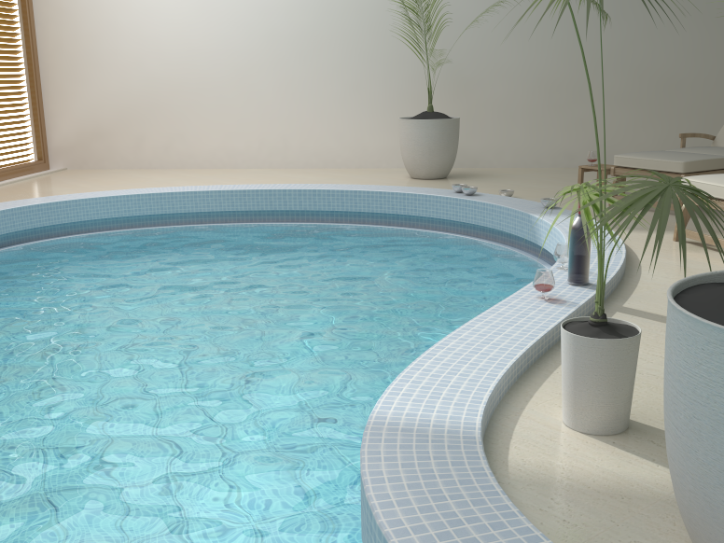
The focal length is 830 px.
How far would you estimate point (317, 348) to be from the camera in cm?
429

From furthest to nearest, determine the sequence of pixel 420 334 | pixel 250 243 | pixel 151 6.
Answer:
1. pixel 151 6
2. pixel 250 243
3. pixel 420 334

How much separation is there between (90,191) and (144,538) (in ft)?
21.1

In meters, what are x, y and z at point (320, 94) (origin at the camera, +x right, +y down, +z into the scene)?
(-0.50, -2.12, 9.93)

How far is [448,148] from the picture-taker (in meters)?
8.80

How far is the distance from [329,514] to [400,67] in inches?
307

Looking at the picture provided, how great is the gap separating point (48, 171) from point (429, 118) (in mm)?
4916

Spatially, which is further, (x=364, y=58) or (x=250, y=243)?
(x=364, y=58)

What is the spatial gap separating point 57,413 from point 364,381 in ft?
4.43

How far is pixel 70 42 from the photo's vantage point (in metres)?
10.1

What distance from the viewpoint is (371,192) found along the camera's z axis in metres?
7.61

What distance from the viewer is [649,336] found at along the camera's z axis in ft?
11.8

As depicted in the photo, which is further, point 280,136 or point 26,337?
point 280,136

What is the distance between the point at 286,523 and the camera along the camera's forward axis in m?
2.61

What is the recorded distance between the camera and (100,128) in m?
10.3

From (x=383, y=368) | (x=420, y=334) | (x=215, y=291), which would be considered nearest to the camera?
(x=383, y=368)

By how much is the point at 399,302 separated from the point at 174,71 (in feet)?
20.1

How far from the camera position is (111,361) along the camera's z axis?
13.5ft

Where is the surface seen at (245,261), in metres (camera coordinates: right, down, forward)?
(-0.89, -0.07, 6.31)

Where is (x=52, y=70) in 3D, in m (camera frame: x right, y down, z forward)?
(-3.83, -2.49, 10.21)

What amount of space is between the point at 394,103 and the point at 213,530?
7854 mm

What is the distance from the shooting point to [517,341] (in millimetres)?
3288

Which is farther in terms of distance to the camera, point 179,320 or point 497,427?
point 179,320
